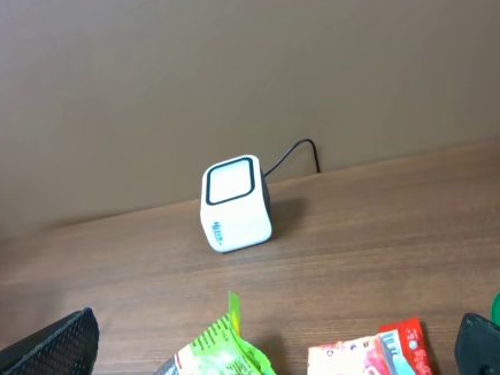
- Moving forward 40cm along where it's aimed, does the hand stay short of the red snack packet at (409, 328)?
- no
- Left or right of the gripper: the red snack packet at (409, 328)? Use a full sentence.
- Measured against the claw, the red snack packet at (409, 328) lies right.
